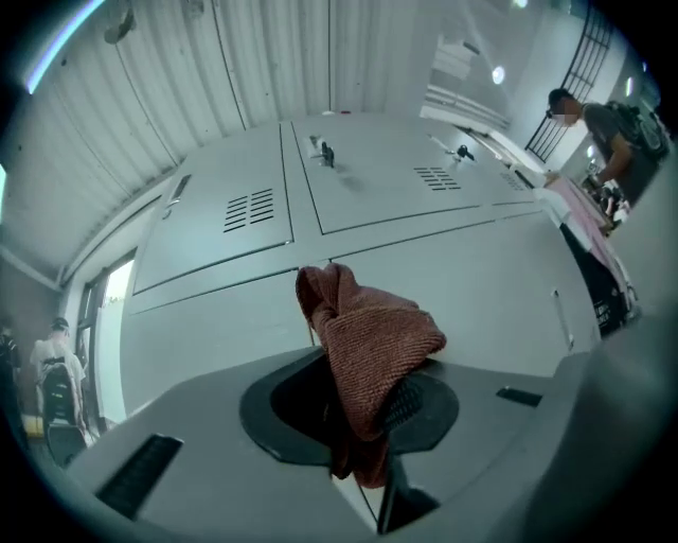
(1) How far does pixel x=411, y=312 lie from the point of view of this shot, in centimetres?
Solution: 8.3 cm
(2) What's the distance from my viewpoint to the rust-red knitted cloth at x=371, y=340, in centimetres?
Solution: 7.7 cm
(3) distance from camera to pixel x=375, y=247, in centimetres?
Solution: 15.9 cm
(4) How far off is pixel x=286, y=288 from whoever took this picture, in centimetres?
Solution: 13.9 cm
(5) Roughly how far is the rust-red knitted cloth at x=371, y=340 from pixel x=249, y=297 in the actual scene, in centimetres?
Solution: 11.5 cm
